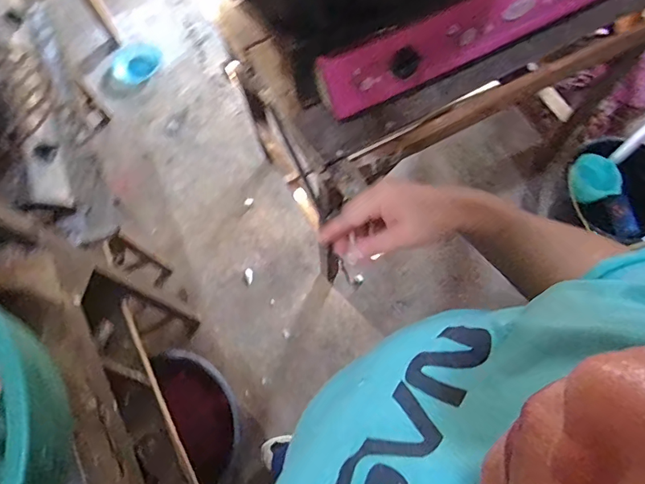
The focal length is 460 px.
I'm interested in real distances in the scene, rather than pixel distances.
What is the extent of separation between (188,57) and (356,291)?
1162mm

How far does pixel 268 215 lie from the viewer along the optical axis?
1.53 meters

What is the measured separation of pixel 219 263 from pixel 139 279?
248 mm

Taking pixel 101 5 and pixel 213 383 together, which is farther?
pixel 101 5

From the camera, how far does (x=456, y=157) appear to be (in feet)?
4.84

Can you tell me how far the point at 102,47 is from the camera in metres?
1.69

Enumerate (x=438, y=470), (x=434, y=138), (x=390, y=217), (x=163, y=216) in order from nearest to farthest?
(x=438, y=470) → (x=390, y=217) → (x=434, y=138) → (x=163, y=216)

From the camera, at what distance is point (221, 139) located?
5.260 ft

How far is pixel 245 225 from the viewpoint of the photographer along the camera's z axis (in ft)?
5.05

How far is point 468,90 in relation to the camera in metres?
0.81

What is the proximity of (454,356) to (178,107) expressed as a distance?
164.0 cm

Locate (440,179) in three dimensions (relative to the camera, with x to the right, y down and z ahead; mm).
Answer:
(391, -208, 1501)

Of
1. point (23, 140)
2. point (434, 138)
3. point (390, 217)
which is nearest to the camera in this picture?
point (390, 217)

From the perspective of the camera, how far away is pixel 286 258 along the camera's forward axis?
146.8 cm

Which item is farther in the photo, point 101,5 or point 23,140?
point 101,5

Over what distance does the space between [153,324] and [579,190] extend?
1203 mm

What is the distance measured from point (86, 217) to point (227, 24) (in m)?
0.53

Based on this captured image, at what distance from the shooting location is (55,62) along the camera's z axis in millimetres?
1198

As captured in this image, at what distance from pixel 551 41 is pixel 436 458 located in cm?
82.3

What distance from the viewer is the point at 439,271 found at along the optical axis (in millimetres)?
1391

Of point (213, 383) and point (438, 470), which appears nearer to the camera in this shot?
point (438, 470)

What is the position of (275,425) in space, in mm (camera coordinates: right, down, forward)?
(-134, 527, 1316)

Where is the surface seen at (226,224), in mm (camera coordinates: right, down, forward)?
(-324, -60, 1550)
